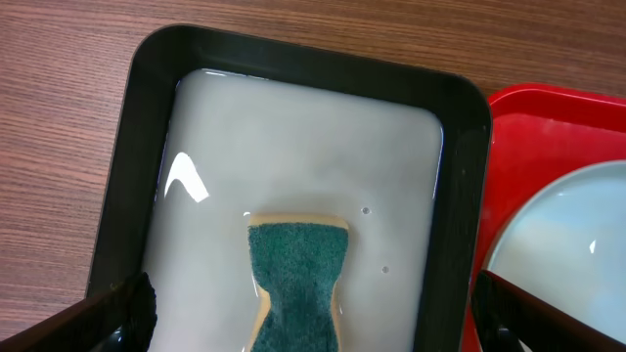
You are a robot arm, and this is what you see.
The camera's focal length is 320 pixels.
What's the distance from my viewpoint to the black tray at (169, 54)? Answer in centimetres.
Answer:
17.3
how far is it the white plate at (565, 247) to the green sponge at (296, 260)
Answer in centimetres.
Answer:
17.6
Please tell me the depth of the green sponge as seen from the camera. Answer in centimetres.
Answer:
17.0
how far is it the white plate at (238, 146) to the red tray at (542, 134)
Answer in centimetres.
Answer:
19.7
